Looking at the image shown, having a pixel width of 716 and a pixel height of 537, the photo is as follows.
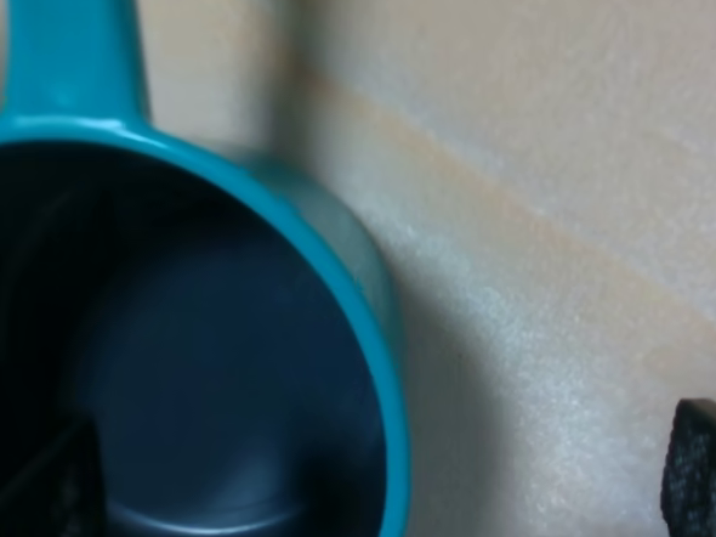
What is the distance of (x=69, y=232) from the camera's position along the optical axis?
168 millimetres

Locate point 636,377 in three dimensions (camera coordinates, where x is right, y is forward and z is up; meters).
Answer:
(0.064, 0.170, -0.025)

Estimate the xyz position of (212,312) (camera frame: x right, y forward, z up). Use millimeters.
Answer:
(-35, 179, -11)

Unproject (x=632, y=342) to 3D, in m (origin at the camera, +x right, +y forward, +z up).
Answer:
(0.063, 0.169, -0.017)

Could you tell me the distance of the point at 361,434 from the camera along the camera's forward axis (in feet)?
0.590

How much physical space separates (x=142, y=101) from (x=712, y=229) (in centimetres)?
12.3

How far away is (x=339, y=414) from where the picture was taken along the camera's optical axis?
0.180 m

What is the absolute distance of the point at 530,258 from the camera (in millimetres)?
169

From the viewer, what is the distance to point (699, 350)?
16.8 cm

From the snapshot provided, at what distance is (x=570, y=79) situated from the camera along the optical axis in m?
0.161

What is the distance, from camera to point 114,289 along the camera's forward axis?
0.591ft

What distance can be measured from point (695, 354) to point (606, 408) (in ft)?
0.076

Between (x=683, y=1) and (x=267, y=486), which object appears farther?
(x=267, y=486)

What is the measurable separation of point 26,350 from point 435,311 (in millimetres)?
96

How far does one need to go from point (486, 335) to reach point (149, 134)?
9.5cm

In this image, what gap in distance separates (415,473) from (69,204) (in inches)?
4.00

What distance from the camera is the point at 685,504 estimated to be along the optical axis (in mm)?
105

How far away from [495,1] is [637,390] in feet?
0.304

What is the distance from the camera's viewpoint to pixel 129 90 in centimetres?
10.9
